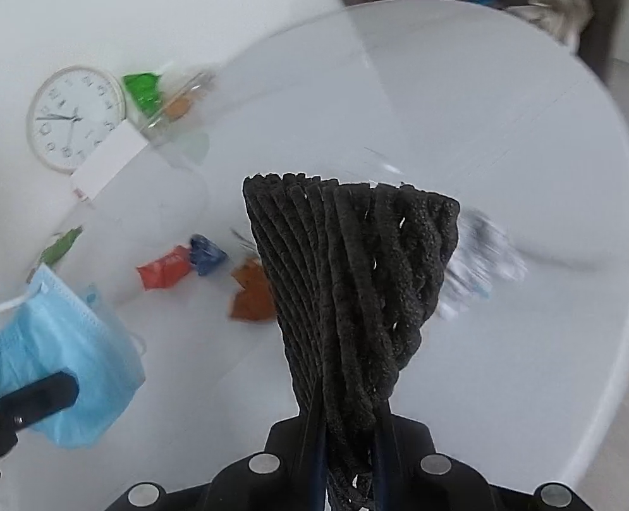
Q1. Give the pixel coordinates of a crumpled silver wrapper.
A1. 482,262

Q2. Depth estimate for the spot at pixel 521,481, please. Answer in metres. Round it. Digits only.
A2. 0.17

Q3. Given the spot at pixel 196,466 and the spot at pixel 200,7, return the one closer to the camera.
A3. spot at pixel 196,466

